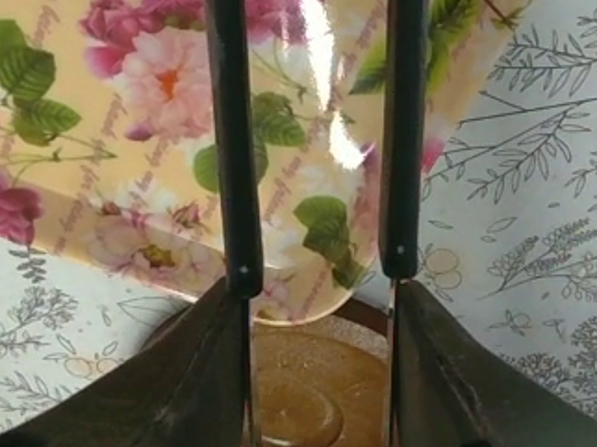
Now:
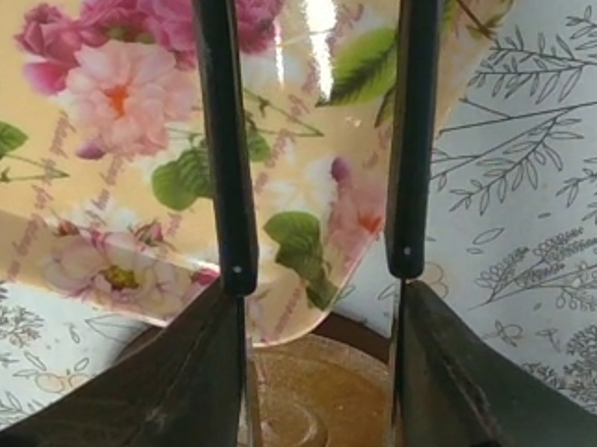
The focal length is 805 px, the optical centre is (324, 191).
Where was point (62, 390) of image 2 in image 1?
[89, 375]
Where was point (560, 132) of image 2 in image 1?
[570, 125]
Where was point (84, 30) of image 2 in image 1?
[143, 17]
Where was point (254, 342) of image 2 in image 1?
[280, 323]
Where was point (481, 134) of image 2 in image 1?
[497, 125]
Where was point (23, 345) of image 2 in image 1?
[55, 328]
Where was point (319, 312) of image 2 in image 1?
[344, 292]
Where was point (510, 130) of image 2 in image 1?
[525, 122]
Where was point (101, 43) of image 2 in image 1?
[157, 30]
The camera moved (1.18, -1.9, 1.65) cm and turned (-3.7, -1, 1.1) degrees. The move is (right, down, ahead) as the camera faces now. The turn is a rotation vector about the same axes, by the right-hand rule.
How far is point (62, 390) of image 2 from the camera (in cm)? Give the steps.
Same point in image 1: (89, 375)
Lens distortion: small
Without the rotation = (89, 375) rotated by (3.7, 1, -1.1) degrees = (110, 325)
Shift in y = 325 - 390 = -65 px
Pixels from centre = 325 - 191 = 134 px
Depth = (focal length · move down - pixels from centre · move ahead) / shift = (805 · (-1.9) - 134 · 1.65) / (-65) = (-1529.5 - 221.1) / (-65) = -1750.6 / (-65) = 26.9 cm
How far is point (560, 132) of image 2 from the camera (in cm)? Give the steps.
Same point in image 1: (570, 125)
Lens distortion: small
Without the rotation = (570, 125) rotated by (3.7, 1, -1.1) degrees = (586, 67)
Shift in y = 67 - 132 = -65 px
Pixels from centre = 67 - 191 = -124 px
Depth = (focal length · move down - pixels from centre · move ahead) / shift = (805 · (-1.9) - (-124) · 1.65) / (-65) = (-1529.5 - (-204.6)) / (-65) = -1324.9 / (-65) = 20.4 cm
